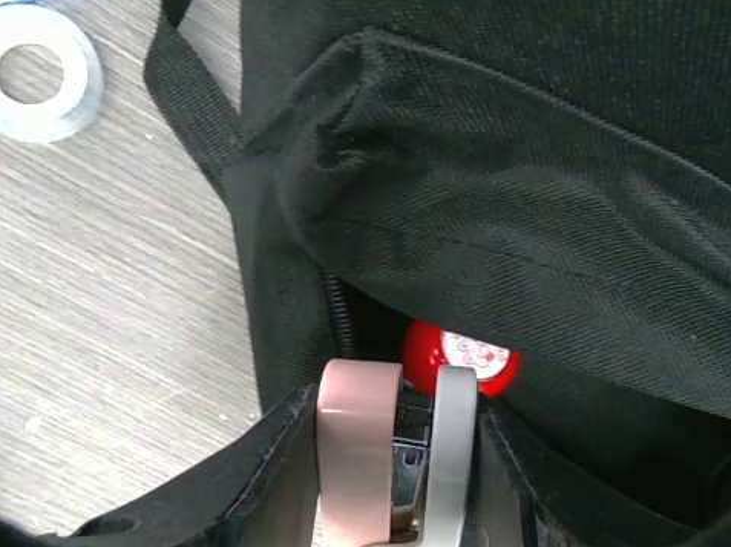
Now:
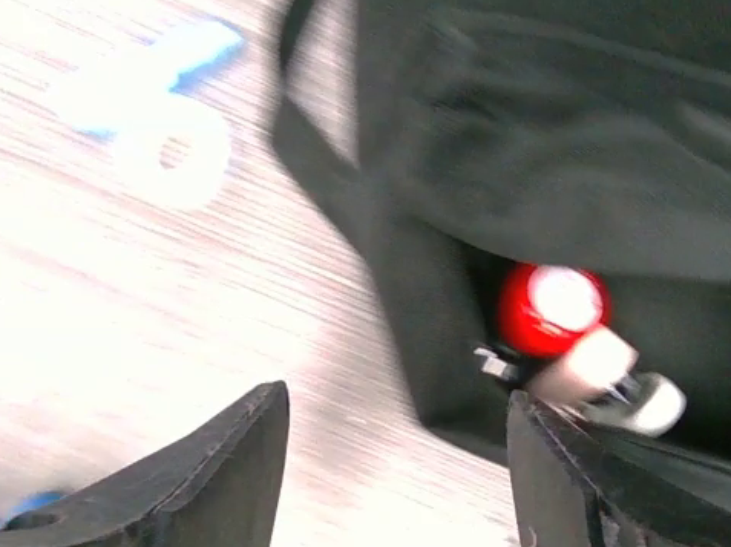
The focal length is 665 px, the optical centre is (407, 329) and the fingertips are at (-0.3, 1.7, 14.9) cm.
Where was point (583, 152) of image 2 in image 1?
[506, 208]
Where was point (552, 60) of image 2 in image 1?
[485, 101]
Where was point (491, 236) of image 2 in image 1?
[385, 287]
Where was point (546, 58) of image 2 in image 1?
[478, 98]
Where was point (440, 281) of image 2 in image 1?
[324, 312]
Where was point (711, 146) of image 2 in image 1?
[651, 223]
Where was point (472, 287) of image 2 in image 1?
[359, 325]
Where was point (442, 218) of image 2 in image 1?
[327, 256]
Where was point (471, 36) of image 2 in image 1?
[389, 62]
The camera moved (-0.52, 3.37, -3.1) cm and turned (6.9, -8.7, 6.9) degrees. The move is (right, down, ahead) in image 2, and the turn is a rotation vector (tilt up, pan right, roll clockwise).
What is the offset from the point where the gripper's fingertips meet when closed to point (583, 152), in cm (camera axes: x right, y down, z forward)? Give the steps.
Match in image 1: (506, 208)
Lens distortion: small
With the camera's turn undone = (506, 208) rotated by (-6.9, 8.7, -6.9) degrees = (599, 269)
Parallax in y = 269 − 152 = 117 px
Pixels from centre = 269 − 329 = -60 px
Depth = (focal length × move down − pixels from centre × move ahead) ÷ parallax = (665 × 3.37 − (-60) × (-3.1)) ÷ 117 = (2241.05 − 186) ÷ 117 = 2055.05 ÷ 117 = 17.6 cm
Right of the camera = (x − centre x) × depth ÷ focal length = (583 − 407) × 17.6 ÷ 665 = 4.7 cm
Down from the camera = (y − centre y) × depth ÷ focal length = (152 − 329) × 17.6 ÷ 665 = -4.7 cm
From the fingertips = (right, down, depth) − fingertips = (4.7, -4.7, 17.6) − (-0.3, 1.7, 14.9) = (5.0, -6.4, 2.7) cm
If I closed now, would that point be between the fingertips? no
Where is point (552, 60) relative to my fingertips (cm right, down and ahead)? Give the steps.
Match in image 1: (485, 101)
Lens distortion: small
With the camera's turn undone = (485, 101) rotated by (-6.9, 8.7, -6.9) degrees = (562, 169)
Parallax in y = 169 − 60 = 109 px
Pixels from centre = 169 − 329 = -160 px
Depth = (focal length × move down − pixels from centre × move ahead) ÷ parallax = (665 × 3.37 − (-160) × (-3.1)) ÷ 109 = (2241.05 − 496) ÷ 109 = 1745.05 ÷ 109 = 16.0 cm
Right of the camera = (x − centre x) × depth ÷ focal length = (552 − 407) × 16.0 ÷ 665 = 3.5 cm
Down from the camera = (y − centre y) × depth ÷ focal length = (60 − 329) × 16.0 ÷ 665 = -6.5 cm
From the fingertips = (right, down, depth) − fingertips = (3.5, -6.5, 16.0) − (-0.3, 1.7, 14.9) = (3.8, -8.2, 1.1) cm
If I closed now, would that point be between the fingertips? no
